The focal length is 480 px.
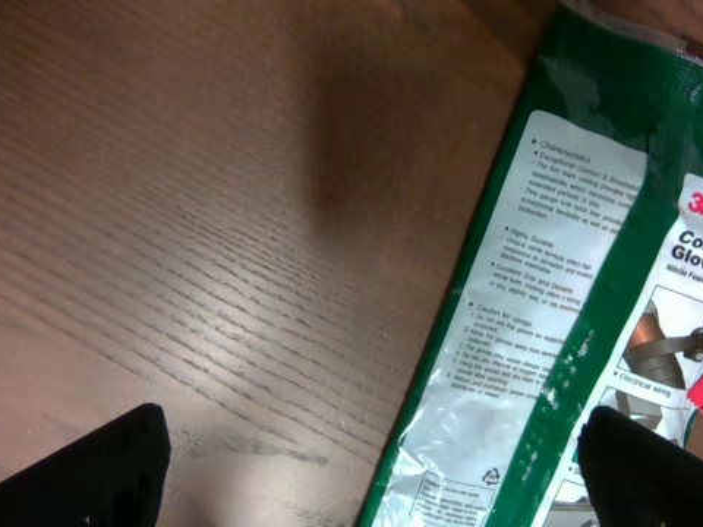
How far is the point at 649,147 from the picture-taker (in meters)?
0.18

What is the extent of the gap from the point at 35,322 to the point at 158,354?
5.2 centimetres

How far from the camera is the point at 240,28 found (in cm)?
18.0

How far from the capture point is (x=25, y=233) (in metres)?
0.20

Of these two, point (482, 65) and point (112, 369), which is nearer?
point (482, 65)

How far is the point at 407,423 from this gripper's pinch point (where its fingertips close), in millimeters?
117

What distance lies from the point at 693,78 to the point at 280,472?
0.793ft

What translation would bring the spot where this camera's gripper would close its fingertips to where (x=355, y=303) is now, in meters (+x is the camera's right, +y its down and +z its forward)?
(-0.001, -0.017, 0.108)

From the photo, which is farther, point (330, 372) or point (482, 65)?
point (330, 372)

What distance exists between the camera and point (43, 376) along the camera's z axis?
0.683 ft

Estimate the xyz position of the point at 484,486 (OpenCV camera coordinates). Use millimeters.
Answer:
(59, 99, 208)

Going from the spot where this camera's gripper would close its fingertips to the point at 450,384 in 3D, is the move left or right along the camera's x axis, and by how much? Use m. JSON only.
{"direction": "right", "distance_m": 0.039}

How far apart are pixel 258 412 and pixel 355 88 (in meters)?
0.14

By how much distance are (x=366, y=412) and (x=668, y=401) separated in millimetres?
132

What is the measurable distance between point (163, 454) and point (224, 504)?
0.481 ft

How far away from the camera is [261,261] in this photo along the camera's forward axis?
0.20 meters

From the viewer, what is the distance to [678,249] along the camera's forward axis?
186mm

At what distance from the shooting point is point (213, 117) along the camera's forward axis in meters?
0.19

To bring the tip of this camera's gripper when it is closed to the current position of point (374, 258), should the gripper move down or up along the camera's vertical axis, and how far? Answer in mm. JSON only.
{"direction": "up", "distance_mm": 36}

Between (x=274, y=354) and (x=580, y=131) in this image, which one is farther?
(x=274, y=354)

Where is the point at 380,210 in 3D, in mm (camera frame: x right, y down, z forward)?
(12, -22, 195)

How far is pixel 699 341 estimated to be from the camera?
7.65 inches

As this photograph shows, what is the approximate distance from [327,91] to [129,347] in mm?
135

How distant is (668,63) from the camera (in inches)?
7.10

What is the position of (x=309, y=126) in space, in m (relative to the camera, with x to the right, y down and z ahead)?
(-0.016, -0.054, 0.188)
